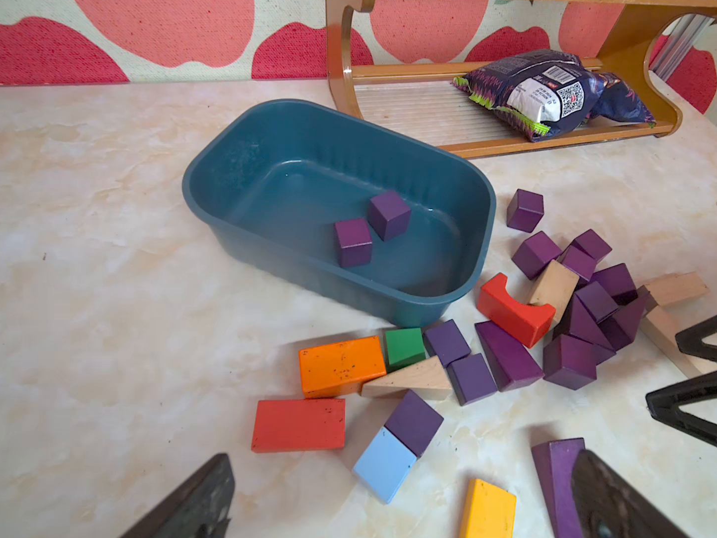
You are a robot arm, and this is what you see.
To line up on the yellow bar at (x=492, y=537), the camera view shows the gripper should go down.
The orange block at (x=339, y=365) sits fifteen centimetres from the gripper's fingertips.
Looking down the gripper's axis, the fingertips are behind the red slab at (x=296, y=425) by ten centimetres.
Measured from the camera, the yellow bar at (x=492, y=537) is twenty-one centimetres away.
